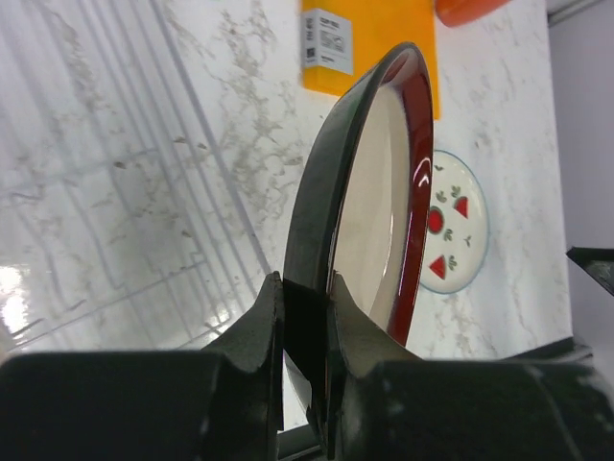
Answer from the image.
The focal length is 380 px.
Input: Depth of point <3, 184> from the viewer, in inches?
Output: Roughly 11.5 inches
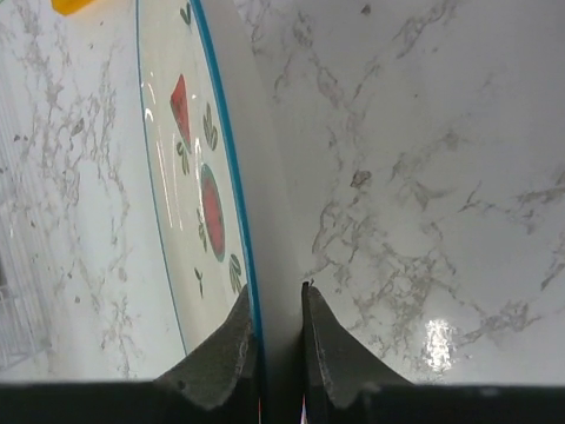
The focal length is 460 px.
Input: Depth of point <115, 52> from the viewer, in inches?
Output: Roughly 14.1 inches
